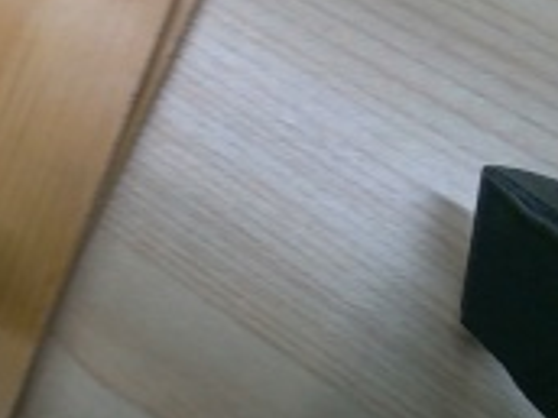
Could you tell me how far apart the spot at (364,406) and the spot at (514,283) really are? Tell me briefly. About 3.4 centimeters, straight-line.
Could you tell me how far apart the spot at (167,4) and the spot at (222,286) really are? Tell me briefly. About 4.6 centimeters, straight-line.
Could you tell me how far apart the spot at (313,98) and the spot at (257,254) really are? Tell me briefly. About 2.7 centimeters, straight-line.
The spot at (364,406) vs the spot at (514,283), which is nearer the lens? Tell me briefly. I'd say the spot at (514,283).
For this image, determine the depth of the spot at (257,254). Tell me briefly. 11.2 centimeters from the camera.
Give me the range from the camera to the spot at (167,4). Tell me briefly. That's 11.1 centimeters.
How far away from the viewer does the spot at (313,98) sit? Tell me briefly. Approximately 11.6 centimeters.
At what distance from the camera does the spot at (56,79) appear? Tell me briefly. The camera is 10.8 centimeters from the spot at (56,79).
